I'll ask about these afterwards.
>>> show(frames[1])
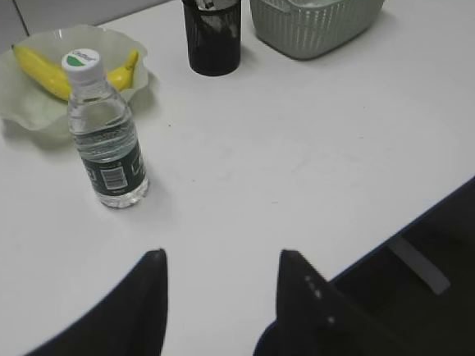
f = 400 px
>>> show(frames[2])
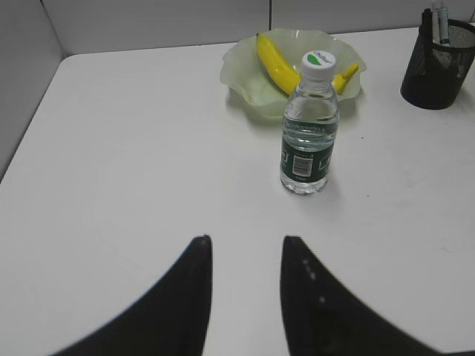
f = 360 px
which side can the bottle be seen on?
Right.

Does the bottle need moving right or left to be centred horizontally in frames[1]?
Right.

